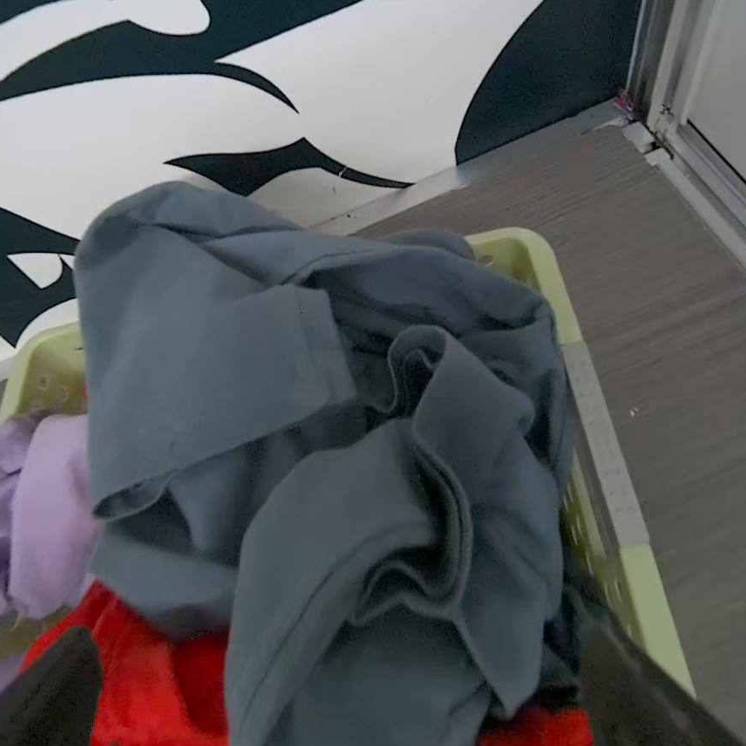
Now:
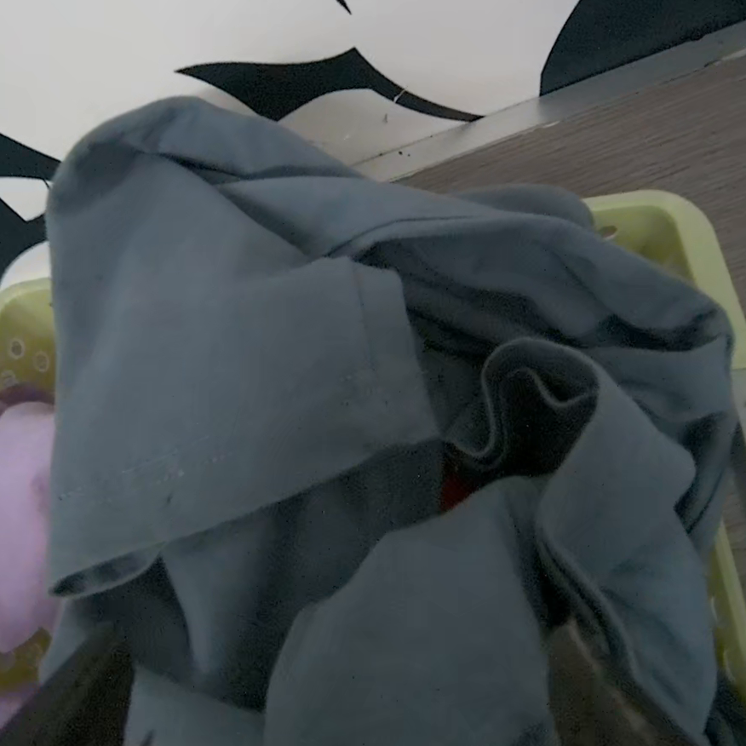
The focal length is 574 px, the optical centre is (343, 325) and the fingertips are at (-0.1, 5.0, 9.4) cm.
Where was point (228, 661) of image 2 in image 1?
[217, 542]
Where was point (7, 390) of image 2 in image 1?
[37, 412]
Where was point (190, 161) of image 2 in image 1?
[178, 228]
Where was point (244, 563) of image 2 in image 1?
[226, 486]
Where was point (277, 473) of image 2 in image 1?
[246, 423]
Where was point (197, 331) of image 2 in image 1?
[190, 339]
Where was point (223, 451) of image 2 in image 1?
[209, 413]
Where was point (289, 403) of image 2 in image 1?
[253, 379]
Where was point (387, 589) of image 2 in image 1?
[317, 471]
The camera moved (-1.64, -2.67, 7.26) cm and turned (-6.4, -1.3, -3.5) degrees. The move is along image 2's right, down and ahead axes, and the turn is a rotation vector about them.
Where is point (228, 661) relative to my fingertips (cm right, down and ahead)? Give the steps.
In image 1: (217, 542)
Lens distortion: small
With the camera's turn undone = (217, 542) rotated by (6.4, 1.3, 3.5) degrees = (224, 463)
Shift in y = 463 - 661 = -198 px
Pixels from centre = 463 - 325 = 138 px
Depth = (focal length * move down - pixels from centre * move ahead) / shift = (574 * (-2.67) - 138 * 7.26) / (-198) = (-1532.58 - 1001.88) / (-198) = -2534.46 / (-198) = 12.8 cm
Right of the camera: about -2.6 cm
Down from the camera: about 7.0 cm
Offset = (right, down, depth) - fingertips = (-2.6, 7.0, 12.8) - (-0.1, 5.0, 9.4) = (-2.5, 2.0, 3.4) cm
Would the fingertips close on that exact spot? no
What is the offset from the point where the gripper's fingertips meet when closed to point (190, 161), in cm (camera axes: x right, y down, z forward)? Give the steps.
In image 1: (178, 228)
Lens distortion: small, but non-square pixels can throw off triangulation
Estimated depth: about 21.5 cm
Right of the camera: about -5.7 cm
Down from the camera: about -5.8 cm
Offset = (right, down, depth) - fingertips = (-5.7, -5.8, 21.5) - (-0.1, 5.0, 9.4) = (-5.6, -10.8, 12.1) cm
Would the fingertips close on that exact spot? no
